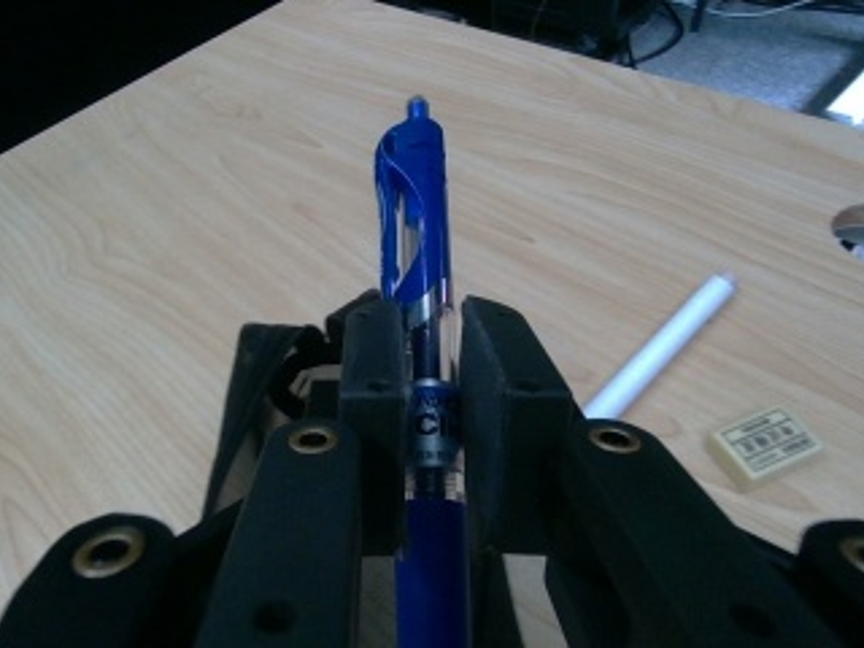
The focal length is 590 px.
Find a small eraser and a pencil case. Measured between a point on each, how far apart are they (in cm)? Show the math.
Small eraser: pixel (768, 444), depth ≈ 22.3 cm
Pencil case: pixel (260, 387), depth ≈ 20.5 cm
Gap across the image ≈ 19.2 cm
Depth gap = 22.3 - 20.5 = 1.8 cm
Straight-line distance = sqrt(gap across the image^2 + depth gap^2) = sqrt(19.2^2 + 1.8^2) = 19.3 cm
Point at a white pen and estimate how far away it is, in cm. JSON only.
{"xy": [665, 346], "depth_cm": 26.0}
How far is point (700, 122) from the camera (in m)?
0.374
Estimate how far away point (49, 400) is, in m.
0.308
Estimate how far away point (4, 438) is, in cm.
29.7
